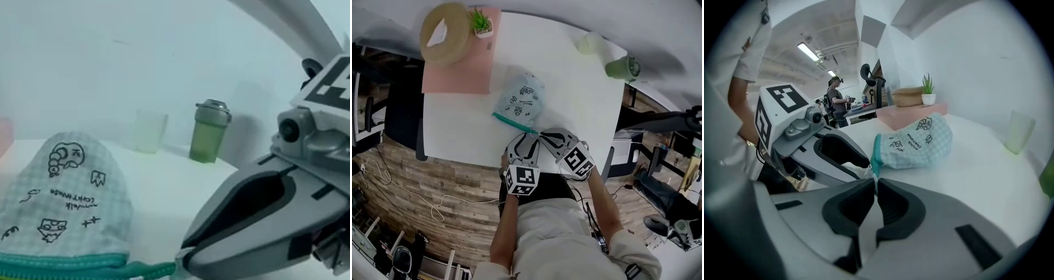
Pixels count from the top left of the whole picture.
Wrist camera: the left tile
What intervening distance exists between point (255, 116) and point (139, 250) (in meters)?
0.85

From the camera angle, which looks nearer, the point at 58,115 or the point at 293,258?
the point at 293,258

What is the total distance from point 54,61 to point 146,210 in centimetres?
48.4

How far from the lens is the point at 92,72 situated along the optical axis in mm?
499

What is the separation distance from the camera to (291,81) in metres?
0.92

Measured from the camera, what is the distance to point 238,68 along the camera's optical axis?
29.03 inches

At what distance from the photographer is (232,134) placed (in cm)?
81.4

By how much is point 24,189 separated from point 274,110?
1.03 meters

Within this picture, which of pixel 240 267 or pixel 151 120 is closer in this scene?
pixel 240 267

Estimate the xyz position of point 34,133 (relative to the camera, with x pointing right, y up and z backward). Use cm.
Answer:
(-39.9, 4.2, -45.0)

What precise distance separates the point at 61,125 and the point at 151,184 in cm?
37.7

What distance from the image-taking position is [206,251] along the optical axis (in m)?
0.09

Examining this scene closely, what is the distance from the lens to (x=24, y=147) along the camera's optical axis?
32.5 cm

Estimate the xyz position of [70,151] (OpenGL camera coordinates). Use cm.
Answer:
(-11.2, -0.8, -18.1)

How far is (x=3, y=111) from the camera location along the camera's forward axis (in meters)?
0.39

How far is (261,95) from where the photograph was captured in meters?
0.84

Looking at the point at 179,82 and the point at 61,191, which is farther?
the point at 179,82
